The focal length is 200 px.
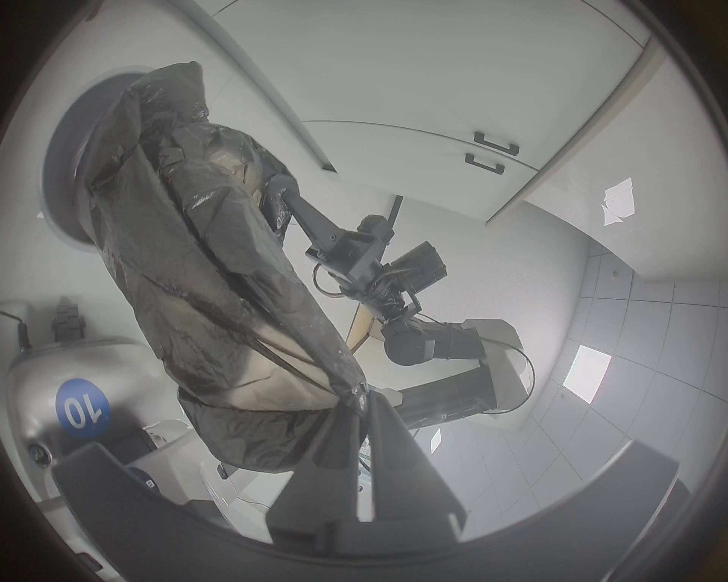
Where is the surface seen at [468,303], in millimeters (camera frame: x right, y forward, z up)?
(1195, 2048, -135)

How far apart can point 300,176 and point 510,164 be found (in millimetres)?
730

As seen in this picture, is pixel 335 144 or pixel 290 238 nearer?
pixel 335 144

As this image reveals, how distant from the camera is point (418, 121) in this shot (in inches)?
13.67

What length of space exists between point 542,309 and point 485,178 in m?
2.17

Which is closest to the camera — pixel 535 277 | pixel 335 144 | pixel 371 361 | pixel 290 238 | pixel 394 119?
pixel 394 119

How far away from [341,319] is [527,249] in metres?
2.21

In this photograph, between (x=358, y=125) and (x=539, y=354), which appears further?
(x=539, y=354)

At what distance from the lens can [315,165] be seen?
2.538 ft

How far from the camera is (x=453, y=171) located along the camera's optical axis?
0.48 metres

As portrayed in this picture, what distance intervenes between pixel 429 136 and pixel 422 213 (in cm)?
193.6

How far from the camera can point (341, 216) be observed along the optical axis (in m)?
1.21

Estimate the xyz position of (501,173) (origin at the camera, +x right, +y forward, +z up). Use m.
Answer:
(0.342, 0.374, 0.289)

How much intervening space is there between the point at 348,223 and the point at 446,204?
78.8cm

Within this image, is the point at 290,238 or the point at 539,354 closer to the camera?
the point at 290,238

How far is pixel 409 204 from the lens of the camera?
2228mm

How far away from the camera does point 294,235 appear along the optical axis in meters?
0.82

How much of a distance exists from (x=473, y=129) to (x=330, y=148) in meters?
0.47

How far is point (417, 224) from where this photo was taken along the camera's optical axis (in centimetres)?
218.7

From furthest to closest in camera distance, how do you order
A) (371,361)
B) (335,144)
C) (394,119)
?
(371,361), (335,144), (394,119)

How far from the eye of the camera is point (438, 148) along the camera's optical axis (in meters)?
0.41

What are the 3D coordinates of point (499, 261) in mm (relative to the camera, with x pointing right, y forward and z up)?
(1517, 1890, 332)

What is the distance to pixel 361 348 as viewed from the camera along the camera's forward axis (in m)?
3.37
